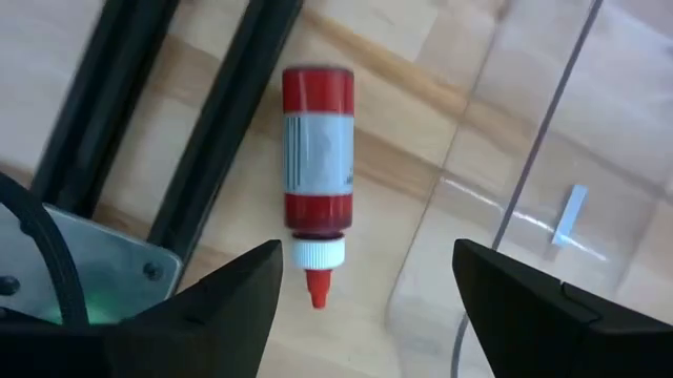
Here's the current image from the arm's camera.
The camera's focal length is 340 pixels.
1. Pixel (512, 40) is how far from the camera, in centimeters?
19.6 cm.
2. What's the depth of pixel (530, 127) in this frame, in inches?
8.1 in.
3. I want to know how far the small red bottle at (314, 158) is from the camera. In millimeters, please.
156 mm.
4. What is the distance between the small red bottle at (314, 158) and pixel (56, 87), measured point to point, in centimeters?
13.2 cm.
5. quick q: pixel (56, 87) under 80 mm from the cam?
No.
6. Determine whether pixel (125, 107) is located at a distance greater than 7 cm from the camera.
Yes.
